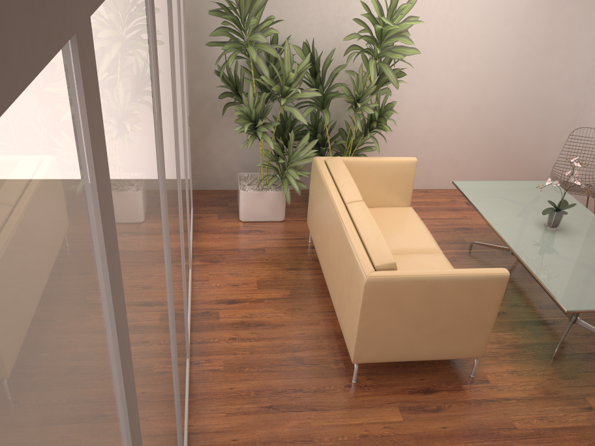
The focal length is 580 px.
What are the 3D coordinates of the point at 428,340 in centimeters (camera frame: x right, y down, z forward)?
(79, 71, 345)

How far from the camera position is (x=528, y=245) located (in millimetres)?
4108

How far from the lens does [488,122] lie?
598 centimetres

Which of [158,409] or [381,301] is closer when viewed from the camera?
[158,409]

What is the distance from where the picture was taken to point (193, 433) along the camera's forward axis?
3.11 meters

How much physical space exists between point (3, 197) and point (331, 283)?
366 centimetres

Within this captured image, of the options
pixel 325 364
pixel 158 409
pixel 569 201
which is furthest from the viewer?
pixel 569 201

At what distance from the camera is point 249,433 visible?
123 inches

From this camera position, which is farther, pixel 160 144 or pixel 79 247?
pixel 160 144

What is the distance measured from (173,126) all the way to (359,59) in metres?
3.32

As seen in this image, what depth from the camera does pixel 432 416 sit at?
3345 millimetres

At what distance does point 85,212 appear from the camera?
0.68 metres

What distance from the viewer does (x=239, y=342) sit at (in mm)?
3820

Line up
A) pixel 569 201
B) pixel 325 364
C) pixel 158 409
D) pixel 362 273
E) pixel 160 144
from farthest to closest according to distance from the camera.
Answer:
pixel 569 201, pixel 325 364, pixel 362 273, pixel 160 144, pixel 158 409

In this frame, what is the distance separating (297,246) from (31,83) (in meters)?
4.53

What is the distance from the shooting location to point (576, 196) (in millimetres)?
6112

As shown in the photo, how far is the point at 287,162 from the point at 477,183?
1.65 m

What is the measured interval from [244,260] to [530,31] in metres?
3.45

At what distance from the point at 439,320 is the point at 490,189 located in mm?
1941

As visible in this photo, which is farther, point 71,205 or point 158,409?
point 158,409

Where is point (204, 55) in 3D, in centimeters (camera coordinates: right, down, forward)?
(-83, -149, 528)

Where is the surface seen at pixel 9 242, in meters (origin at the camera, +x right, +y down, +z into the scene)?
(-0.21, 0.01, 0.41)

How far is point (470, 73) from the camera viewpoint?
5711mm
